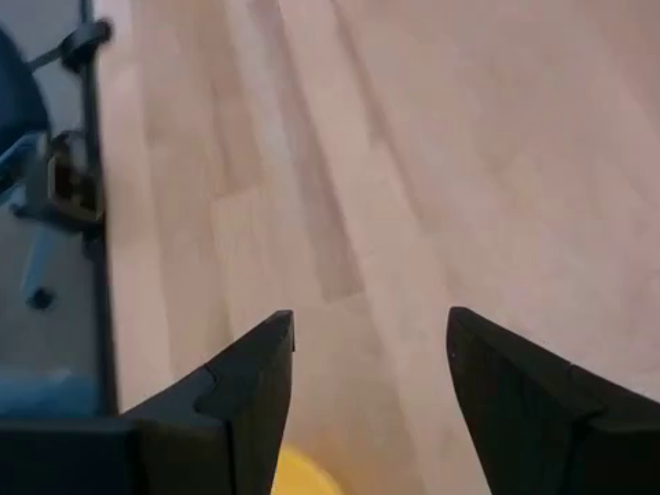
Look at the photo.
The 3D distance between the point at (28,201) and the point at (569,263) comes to 361 mm.
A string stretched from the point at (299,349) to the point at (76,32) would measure 397 mm.
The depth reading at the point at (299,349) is 278 mm.
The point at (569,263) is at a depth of 247 mm.
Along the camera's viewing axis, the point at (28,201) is 319 mm out.
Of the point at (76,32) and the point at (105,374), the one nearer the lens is the point at (105,374).
